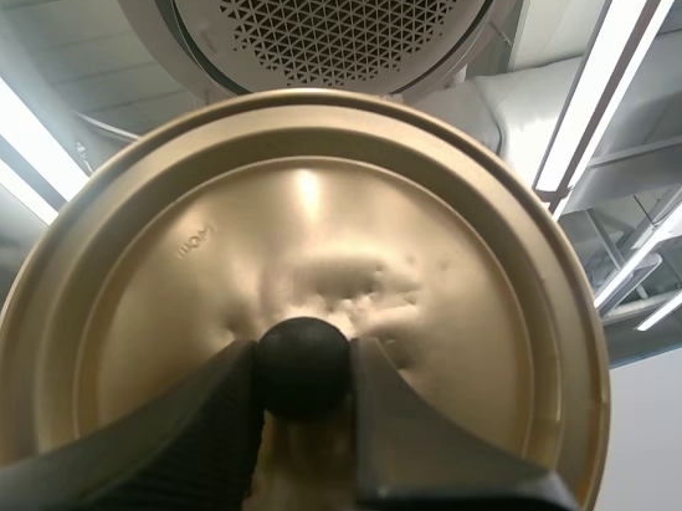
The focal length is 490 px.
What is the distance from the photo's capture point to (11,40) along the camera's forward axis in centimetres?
193.4

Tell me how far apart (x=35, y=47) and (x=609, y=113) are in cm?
223.4

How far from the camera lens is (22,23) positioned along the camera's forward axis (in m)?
1.905

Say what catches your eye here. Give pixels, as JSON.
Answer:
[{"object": "lid", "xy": [369, 238]}]

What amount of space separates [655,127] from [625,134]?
141 mm

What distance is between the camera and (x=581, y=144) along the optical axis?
68.31 inches

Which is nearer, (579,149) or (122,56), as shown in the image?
(579,149)

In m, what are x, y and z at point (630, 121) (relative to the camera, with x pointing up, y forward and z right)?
(0.538, 1.860, 1.160)

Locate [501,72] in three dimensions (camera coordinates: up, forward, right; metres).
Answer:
(0.777, 2.006, 0.681)

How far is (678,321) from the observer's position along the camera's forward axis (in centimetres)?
402.5

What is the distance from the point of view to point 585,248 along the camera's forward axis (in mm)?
3249

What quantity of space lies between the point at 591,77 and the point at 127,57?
186.4cm

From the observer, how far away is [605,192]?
2.204m

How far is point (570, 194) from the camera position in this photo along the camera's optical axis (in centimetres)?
214.9

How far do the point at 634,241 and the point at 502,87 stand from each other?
183.5cm

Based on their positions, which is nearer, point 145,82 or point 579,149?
point 579,149

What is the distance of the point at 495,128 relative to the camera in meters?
1.836
